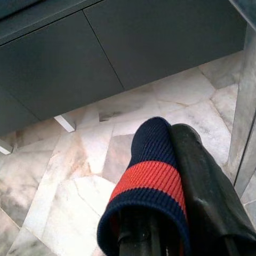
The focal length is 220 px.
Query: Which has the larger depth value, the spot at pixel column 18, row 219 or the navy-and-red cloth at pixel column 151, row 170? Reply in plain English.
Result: Out of the spot at pixel column 18, row 219 and the navy-and-red cloth at pixel column 151, row 170, the one further from the camera is the spot at pixel column 18, row 219.
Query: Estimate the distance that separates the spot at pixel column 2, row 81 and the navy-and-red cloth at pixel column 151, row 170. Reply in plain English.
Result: The 3D distance between the spot at pixel column 2, row 81 and the navy-and-red cloth at pixel column 151, row 170 comes to 82.7 cm.
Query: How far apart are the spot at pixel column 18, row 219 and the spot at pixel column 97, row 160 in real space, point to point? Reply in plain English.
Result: The estimated distance from the spot at pixel column 97, row 160 to the spot at pixel column 18, row 219 is 40.3 cm.
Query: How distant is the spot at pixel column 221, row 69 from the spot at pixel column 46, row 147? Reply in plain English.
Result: The straight-line distance between the spot at pixel column 46, row 147 and the spot at pixel column 221, row 69 is 93.7 cm.
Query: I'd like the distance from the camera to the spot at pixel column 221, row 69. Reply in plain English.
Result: The estimated depth of the spot at pixel column 221, row 69 from the camera is 98.1 cm.
